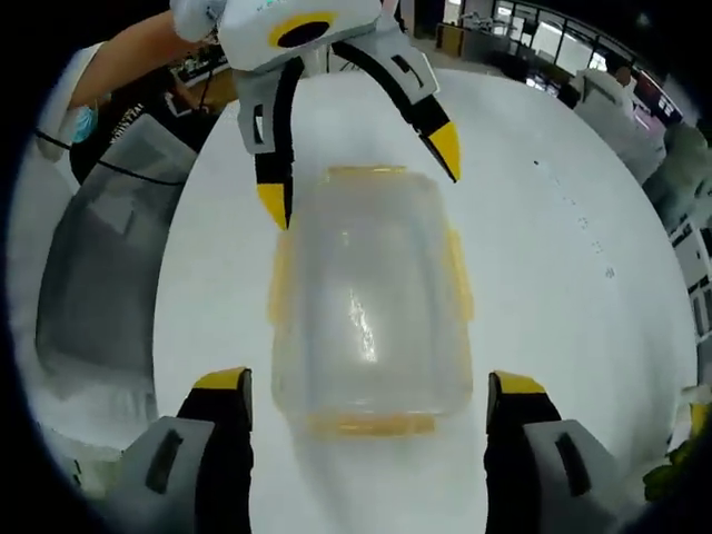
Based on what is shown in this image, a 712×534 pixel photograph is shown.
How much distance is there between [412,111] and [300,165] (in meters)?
0.207

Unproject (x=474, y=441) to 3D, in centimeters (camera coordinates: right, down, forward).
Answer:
(9.1, 14.1, 14.2)

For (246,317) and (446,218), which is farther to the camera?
(446,218)

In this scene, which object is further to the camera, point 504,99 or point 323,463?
point 504,99

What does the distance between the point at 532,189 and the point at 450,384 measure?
279 millimetres

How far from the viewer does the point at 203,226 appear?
9.95 inches

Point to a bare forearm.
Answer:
(134,50)

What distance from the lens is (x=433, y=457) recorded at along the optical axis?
13.9 centimetres

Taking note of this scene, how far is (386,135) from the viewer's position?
1.008 ft

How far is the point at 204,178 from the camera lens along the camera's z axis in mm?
300

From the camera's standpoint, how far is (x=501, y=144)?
0.301 m

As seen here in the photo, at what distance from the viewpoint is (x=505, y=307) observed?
19.0cm

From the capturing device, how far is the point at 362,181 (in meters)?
0.263

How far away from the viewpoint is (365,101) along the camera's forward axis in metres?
0.367

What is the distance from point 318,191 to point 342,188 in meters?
0.027

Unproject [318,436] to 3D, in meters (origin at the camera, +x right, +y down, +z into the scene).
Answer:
(-0.037, 0.133, 0.153)

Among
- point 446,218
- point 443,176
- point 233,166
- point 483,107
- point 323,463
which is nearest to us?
point 323,463

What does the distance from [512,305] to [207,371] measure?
0.299 metres
